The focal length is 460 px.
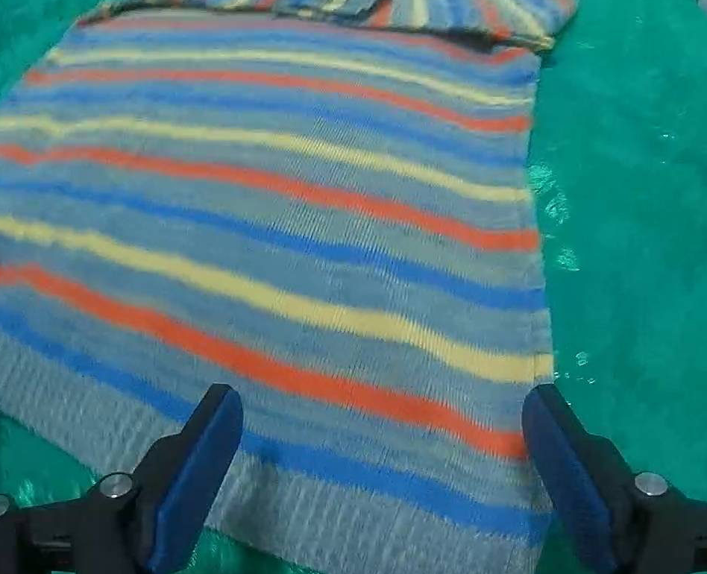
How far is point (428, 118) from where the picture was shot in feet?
0.737

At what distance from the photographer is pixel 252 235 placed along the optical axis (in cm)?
17.9

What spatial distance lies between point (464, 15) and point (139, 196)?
259mm

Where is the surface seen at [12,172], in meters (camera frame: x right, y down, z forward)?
(-0.203, -0.064, 0.209)

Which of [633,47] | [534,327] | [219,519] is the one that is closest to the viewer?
[219,519]

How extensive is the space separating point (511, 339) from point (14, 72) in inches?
17.52

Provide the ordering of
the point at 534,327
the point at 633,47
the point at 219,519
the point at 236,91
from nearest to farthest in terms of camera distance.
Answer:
the point at 219,519 < the point at 534,327 < the point at 236,91 < the point at 633,47

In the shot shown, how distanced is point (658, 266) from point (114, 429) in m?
0.239

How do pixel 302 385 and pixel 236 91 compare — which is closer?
pixel 302 385

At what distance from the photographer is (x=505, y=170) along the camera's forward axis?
0.682 feet

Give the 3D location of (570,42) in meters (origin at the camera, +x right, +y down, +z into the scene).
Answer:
(0.168, -0.190, 0.291)

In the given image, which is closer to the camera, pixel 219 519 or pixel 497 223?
pixel 219 519

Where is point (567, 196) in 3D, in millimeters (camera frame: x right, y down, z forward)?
(105, -44, 204)

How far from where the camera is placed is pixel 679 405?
0.148m

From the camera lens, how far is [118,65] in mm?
265

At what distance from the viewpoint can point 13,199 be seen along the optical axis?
19.7 cm

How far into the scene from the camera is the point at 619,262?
18.4 centimetres

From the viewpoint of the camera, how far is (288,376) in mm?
148

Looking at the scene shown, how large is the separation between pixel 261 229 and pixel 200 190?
39 mm

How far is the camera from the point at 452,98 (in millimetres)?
236

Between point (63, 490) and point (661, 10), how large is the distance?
0.656 m

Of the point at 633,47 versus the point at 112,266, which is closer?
the point at 112,266

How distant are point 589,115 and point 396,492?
0.241 m
